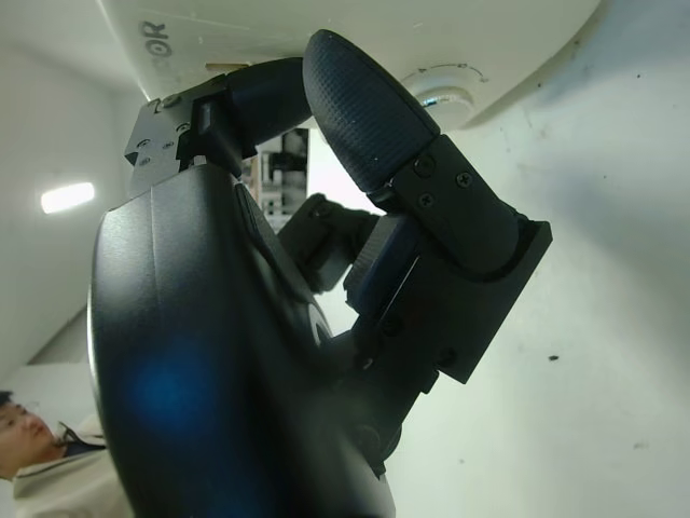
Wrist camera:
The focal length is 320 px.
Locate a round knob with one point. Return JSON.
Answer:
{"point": [446, 85]}
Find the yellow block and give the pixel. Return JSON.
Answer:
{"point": null}
